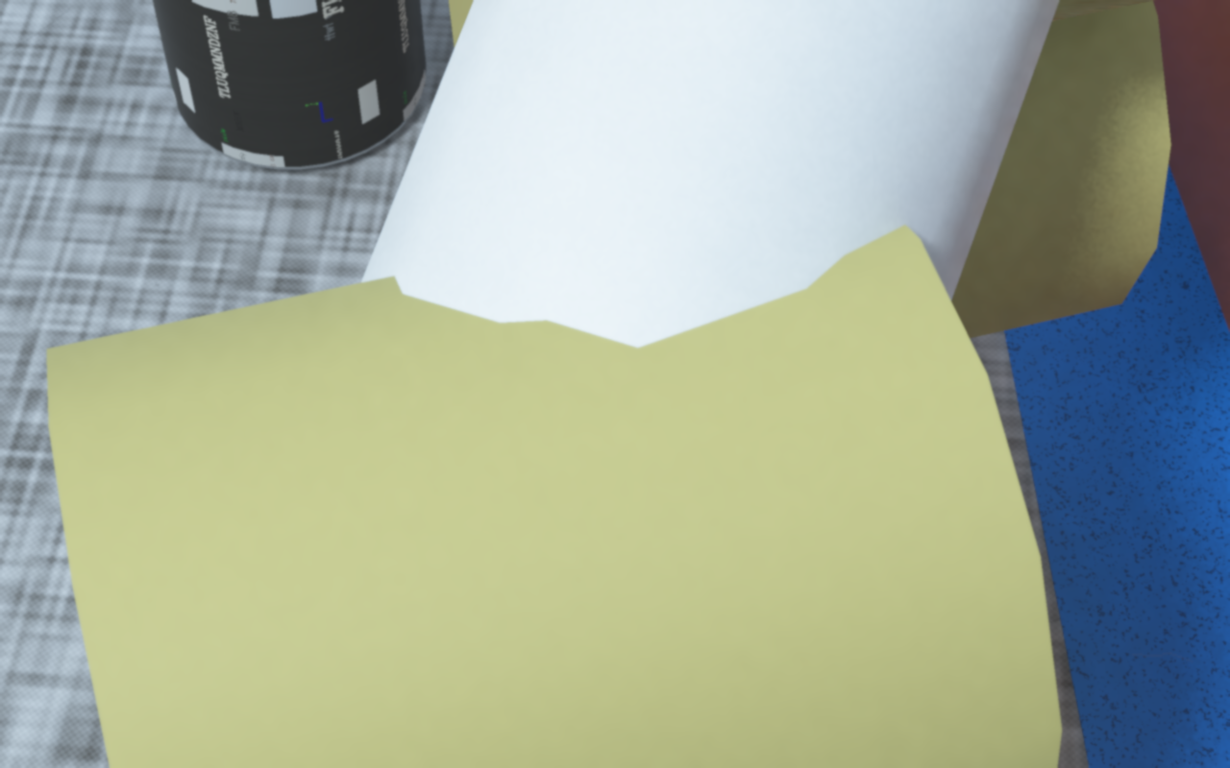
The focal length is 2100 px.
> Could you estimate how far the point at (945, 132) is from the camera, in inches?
It's 9.2 inches away.
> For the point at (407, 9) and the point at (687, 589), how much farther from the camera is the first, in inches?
The point at (407, 9) is 12.2 inches farther back.
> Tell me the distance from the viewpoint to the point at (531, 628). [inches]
The point at (531, 628) sits about 8.1 inches away.
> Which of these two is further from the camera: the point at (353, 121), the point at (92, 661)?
The farther one is the point at (353, 121).
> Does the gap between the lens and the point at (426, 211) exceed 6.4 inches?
yes
